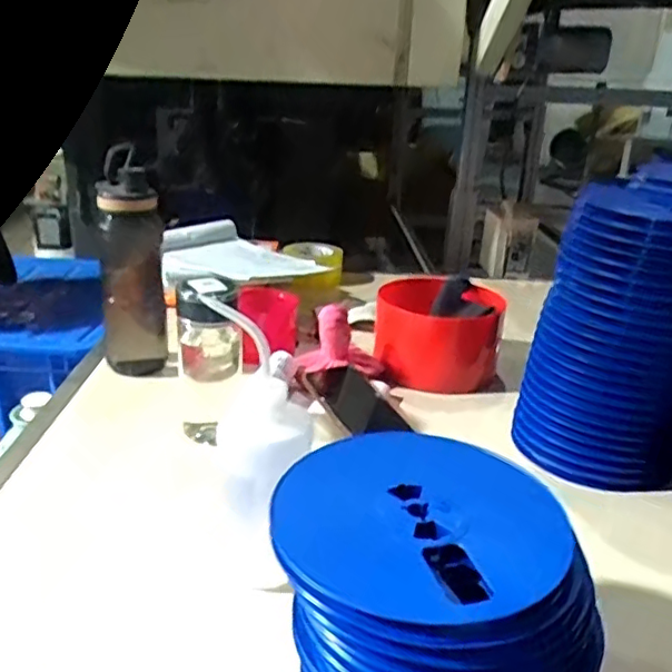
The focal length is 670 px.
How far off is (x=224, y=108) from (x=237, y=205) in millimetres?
395

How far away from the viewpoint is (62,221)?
6.444 ft

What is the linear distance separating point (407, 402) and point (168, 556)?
337 mm

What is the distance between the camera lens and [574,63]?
1266 mm

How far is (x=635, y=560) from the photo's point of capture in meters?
0.57

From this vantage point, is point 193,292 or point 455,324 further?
point 455,324

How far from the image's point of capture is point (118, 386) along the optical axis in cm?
82.9

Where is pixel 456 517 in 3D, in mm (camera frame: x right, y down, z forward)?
(72, 109, 401)

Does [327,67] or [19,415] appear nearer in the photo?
[19,415]

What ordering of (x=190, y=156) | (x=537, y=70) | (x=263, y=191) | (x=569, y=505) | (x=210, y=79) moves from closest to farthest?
(x=569, y=505) < (x=537, y=70) < (x=210, y=79) < (x=190, y=156) < (x=263, y=191)

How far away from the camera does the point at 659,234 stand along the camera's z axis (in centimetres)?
58.5

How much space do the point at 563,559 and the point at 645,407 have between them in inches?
17.91

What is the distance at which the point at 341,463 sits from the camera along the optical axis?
0.44 m

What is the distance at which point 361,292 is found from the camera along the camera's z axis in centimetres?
121.2

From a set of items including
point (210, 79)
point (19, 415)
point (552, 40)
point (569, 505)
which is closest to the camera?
point (569, 505)

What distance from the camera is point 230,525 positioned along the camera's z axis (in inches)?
22.78

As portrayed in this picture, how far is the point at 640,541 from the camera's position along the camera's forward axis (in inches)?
23.15

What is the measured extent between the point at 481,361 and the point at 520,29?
68.9 centimetres

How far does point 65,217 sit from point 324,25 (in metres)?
1.08

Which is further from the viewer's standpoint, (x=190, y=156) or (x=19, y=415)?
(x=190, y=156)

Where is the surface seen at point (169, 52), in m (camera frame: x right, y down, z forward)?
(-0.365, -0.621, 1.471)

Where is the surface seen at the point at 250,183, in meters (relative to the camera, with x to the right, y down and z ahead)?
(-0.257, -0.461, 2.021)

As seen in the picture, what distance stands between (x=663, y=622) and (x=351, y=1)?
104.3cm
